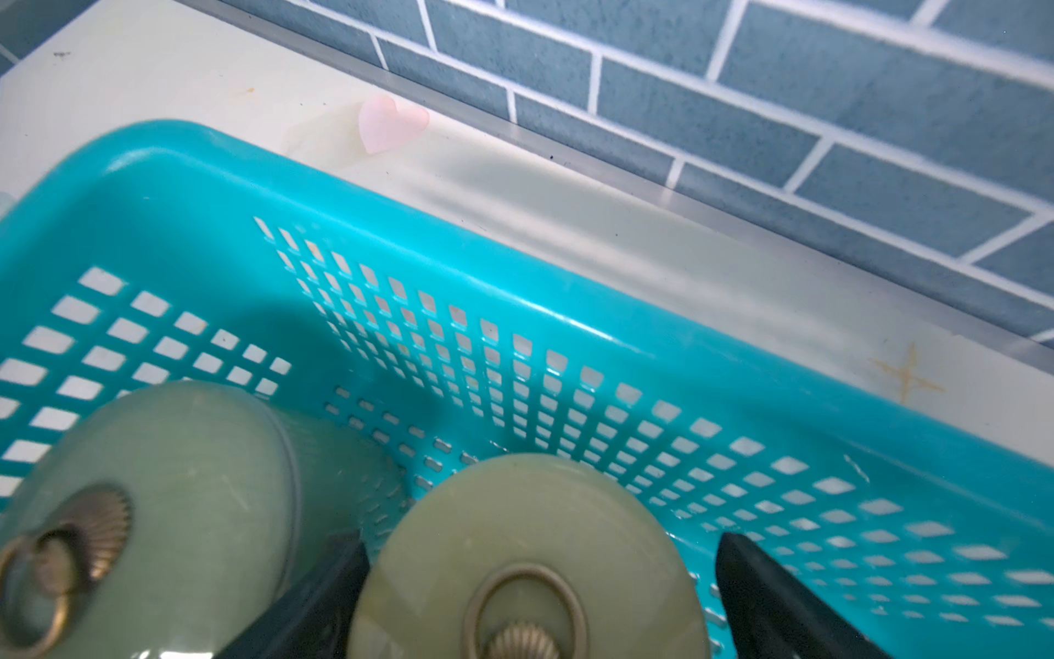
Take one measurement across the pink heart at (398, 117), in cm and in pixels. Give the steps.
Physical size ≈ 5.3 cm
Edge pixels: (358, 129), (427, 110)
Size in the image = sqrt((427 - 358)^2 + (129 - 110)^2) = 72 px
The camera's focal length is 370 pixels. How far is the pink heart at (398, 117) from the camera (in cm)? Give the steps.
Depth = focal length * physical size / size in the image = 370 * 5.3 / 72 = 27.2 cm
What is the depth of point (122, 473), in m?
0.094
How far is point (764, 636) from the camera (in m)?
0.080
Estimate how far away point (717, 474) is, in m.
0.123
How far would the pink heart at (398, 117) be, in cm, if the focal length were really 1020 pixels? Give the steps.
Depth = focal length * physical size / size in the image = 1020 * 5.3 / 72 = 75.1 cm
